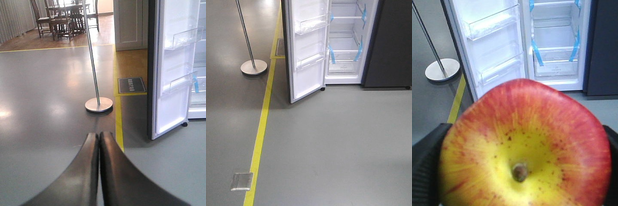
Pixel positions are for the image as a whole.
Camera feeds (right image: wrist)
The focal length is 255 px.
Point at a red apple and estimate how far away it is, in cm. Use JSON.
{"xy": [526, 149], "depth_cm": 9.6}
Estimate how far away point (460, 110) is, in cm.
173.6
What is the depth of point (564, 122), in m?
0.095
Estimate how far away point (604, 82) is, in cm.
161.1
